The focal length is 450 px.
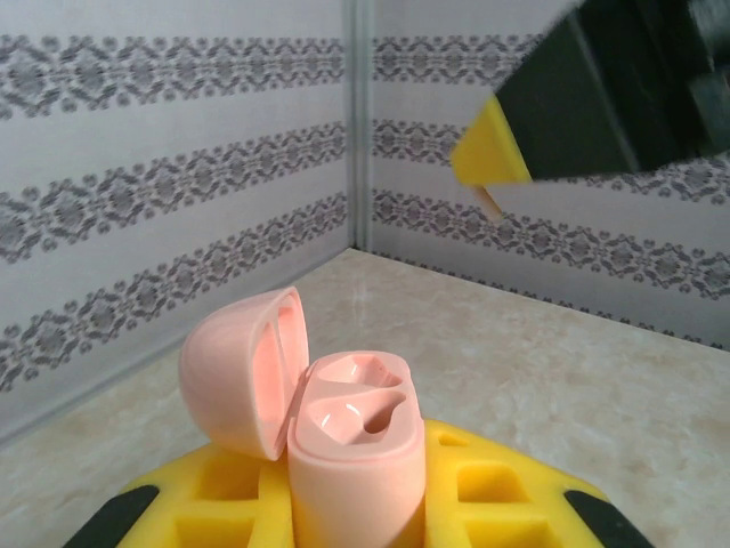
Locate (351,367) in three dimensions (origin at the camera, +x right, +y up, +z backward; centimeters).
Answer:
(-0.1, -1.9, -9.4)

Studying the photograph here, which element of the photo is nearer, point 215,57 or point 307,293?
point 215,57

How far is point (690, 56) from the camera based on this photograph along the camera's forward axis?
129 mm

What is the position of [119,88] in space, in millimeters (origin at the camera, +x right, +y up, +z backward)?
(-264, 210, -493)

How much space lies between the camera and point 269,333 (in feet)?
0.250

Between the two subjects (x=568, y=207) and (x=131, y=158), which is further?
(x=568, y=207)

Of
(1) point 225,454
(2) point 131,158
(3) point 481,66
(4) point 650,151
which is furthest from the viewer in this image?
(3) point 481,66

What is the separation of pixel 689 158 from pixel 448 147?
2.131 ft

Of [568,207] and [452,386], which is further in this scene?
[568,207]

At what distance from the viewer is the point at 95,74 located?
470 mm

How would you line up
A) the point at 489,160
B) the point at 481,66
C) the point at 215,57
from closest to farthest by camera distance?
the point at 489,160 < the point at 215,57 < the point at 481,66

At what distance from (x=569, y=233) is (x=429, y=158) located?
267 mm

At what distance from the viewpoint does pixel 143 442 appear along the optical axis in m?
0.457

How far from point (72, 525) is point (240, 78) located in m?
0.550

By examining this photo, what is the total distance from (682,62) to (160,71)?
0.543m

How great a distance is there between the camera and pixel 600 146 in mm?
151

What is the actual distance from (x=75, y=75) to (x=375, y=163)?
0.522 m

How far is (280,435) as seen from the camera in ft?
0.224

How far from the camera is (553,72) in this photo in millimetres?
152

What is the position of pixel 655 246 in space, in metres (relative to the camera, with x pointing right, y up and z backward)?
(0.430, 0.046, -0.641)

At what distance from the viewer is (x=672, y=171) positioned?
0.595 meters

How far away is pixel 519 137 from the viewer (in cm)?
16.3

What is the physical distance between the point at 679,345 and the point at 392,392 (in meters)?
0.672
